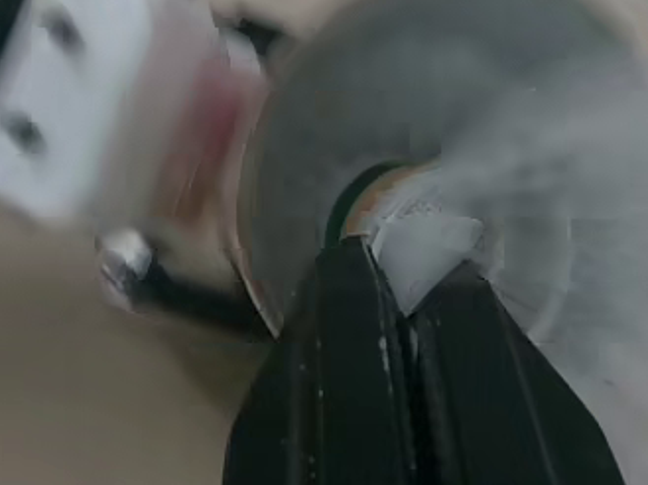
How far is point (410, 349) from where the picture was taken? 3.0 in
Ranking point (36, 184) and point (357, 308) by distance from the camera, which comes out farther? Point (36, 184)
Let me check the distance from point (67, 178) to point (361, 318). 3.0 in
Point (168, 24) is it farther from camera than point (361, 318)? Yes
